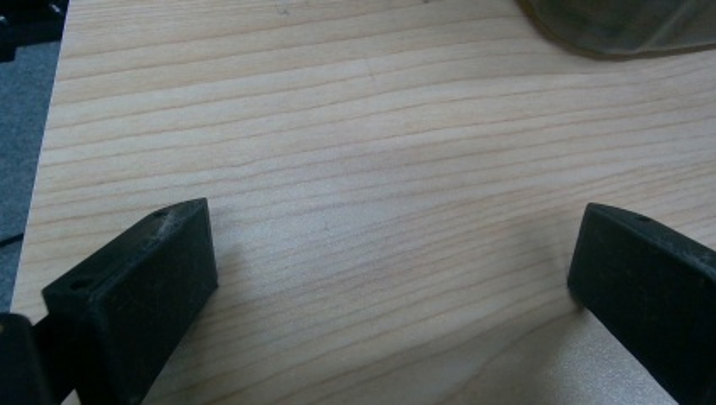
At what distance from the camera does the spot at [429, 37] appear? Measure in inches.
approximately 5.3 in
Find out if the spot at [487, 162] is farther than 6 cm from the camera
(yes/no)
yes
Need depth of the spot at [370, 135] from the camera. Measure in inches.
approximately 4.6 in
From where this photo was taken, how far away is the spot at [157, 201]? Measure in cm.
approximately 10.8 cm
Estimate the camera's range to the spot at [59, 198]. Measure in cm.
approximately 10.8 cm
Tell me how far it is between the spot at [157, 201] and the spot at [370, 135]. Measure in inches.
approximately 2.7 in
